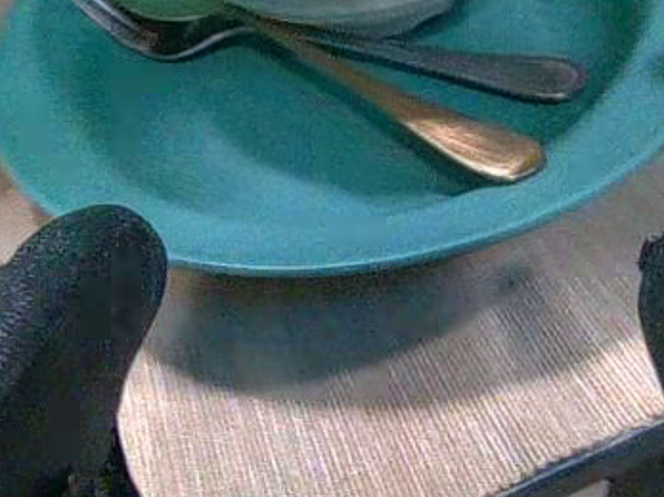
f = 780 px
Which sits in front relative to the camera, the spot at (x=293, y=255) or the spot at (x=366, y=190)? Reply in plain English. That's the spot at (x=293, y=255).
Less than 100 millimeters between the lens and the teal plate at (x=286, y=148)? No
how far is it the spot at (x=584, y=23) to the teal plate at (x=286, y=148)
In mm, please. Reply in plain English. Best guess: 98 millimeters.
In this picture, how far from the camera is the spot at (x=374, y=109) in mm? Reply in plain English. 227 millimeters from the camera.
